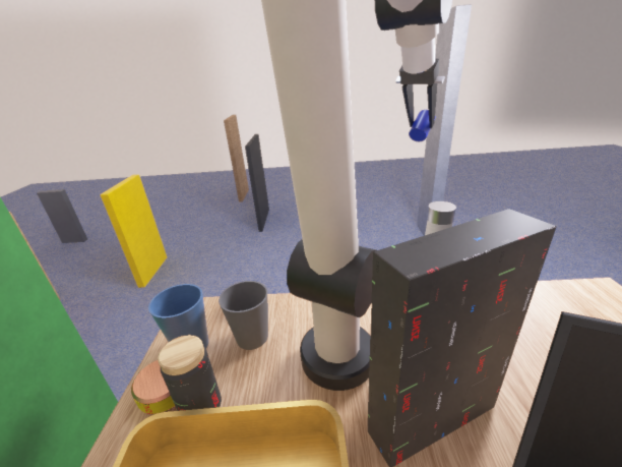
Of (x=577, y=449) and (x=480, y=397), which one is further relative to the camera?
(x=480, y=397)

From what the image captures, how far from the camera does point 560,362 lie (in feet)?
1.055

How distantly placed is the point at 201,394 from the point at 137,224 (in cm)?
216.0

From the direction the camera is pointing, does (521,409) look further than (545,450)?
Yes

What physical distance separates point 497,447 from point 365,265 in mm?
296

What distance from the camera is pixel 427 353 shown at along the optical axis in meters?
0.320

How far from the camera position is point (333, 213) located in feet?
1.209

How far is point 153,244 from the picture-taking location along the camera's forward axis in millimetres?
2476

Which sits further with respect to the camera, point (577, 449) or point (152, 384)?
point (152, 384)

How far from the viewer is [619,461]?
32.5 cm

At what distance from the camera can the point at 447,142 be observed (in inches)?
88.88

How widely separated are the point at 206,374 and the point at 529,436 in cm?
40.5

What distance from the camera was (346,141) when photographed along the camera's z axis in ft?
1.093

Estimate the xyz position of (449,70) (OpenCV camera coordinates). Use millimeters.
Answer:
(887, -1039, 2046)

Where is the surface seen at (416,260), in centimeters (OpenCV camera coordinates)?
(9.4, 2.5, 28.3)

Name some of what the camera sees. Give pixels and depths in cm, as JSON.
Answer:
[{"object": "box", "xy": [447, 326], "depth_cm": 31.4}, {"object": "cup", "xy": [177, 304], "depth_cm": 59.7}, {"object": "jar", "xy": [189, 374], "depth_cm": 41.7}]

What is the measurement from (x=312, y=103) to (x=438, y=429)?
1.406ft

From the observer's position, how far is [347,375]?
485 mm
